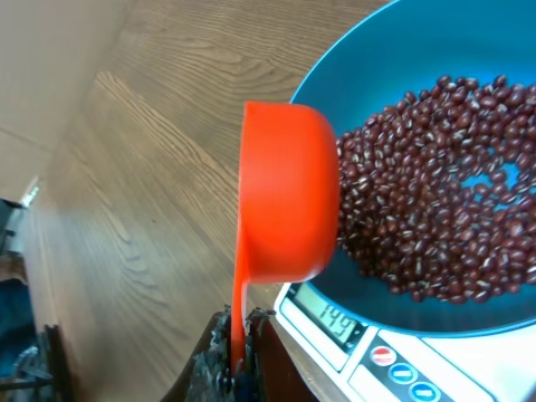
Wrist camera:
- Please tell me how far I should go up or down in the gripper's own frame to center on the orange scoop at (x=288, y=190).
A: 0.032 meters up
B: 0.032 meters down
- A
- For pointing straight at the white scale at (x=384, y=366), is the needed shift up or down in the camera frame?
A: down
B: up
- A
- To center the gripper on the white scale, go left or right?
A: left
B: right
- B
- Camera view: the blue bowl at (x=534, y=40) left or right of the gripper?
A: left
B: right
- B
